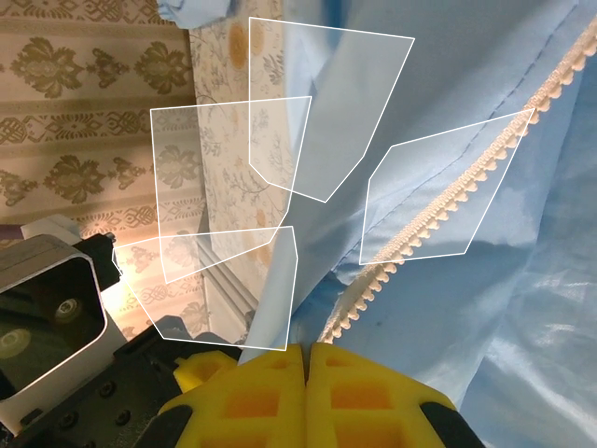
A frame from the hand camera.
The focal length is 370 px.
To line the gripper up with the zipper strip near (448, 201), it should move 4.2 cm to the right and 3.3 cm up.
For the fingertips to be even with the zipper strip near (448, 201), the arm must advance 3.0 cm.
